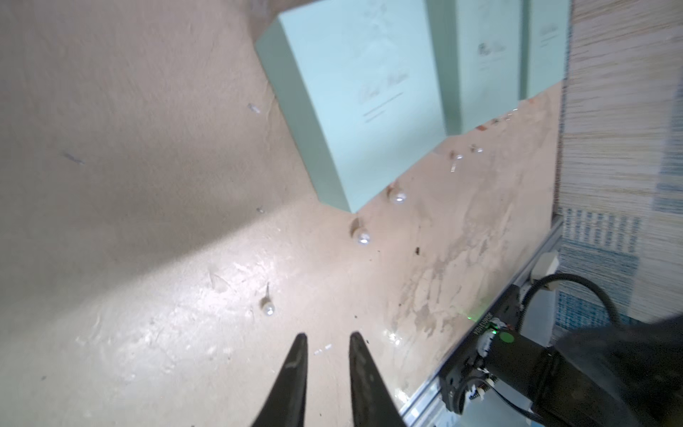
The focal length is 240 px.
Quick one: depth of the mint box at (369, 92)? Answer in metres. 0.120
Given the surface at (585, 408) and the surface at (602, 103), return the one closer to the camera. surface at (585, 408)
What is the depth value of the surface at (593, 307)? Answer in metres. 0.486
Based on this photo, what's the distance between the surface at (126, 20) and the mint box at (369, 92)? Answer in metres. 0.105
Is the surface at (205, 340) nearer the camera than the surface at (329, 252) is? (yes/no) Yes
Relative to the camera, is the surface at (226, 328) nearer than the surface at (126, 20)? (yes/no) No
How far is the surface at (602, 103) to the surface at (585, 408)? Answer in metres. 0.385
